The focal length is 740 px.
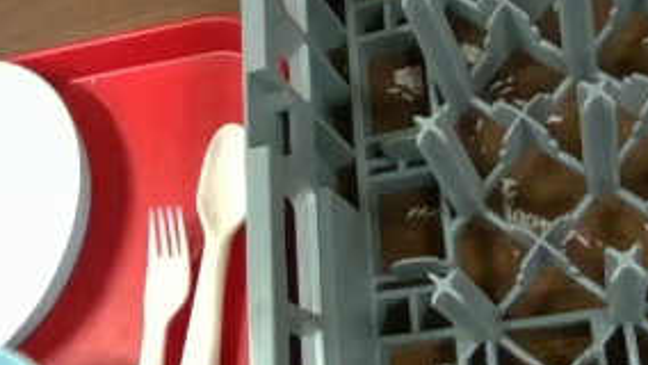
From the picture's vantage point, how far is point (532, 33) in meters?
0.310

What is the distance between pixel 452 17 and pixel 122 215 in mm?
190

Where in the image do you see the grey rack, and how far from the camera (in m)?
(612, 263), 0.232 m

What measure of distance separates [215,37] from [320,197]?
14.8 cm

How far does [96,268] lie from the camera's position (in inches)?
14.88

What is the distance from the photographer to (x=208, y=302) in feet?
1.106

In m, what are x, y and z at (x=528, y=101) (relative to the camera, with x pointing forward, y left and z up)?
(0.312, -0.087, 0.034)

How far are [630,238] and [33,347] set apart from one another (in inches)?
11.36

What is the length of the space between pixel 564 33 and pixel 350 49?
0.341ft

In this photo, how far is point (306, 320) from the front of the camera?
0.247 meters

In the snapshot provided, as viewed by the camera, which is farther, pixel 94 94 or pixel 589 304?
pixel 94 94

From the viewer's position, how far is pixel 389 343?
29.7 centimetres

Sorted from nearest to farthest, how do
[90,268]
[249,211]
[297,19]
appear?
[249,211] < [297,19] < [90,268]

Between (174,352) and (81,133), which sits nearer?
(174,352)

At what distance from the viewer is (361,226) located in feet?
1.018

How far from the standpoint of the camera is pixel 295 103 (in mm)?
276

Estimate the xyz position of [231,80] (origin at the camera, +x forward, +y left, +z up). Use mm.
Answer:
(385, 46, 51)

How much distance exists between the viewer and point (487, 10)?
32.5 cm
